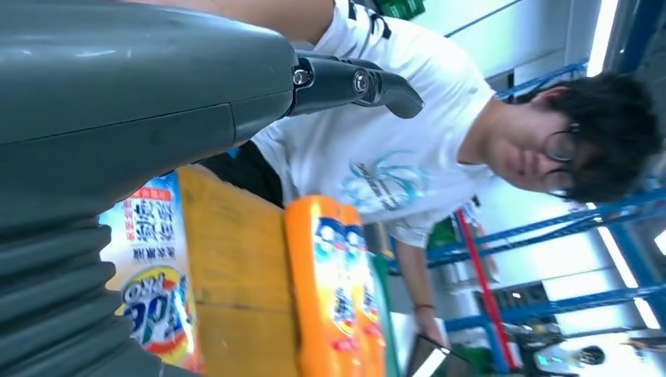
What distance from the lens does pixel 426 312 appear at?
883 millimetres
